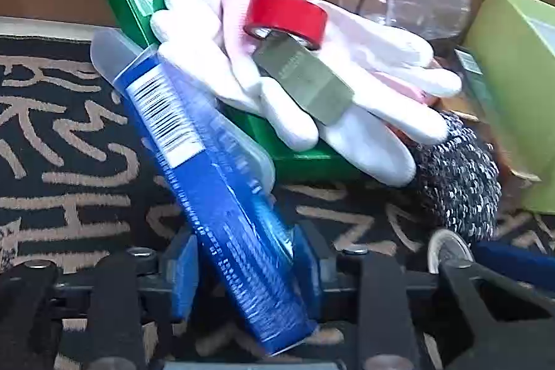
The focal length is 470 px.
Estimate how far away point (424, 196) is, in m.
0.233
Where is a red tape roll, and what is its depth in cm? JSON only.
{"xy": [271, 11], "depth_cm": 25.0}
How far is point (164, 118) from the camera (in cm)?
13.1
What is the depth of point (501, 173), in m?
0.242
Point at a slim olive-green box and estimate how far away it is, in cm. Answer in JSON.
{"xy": [550, 65], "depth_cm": 25.3}
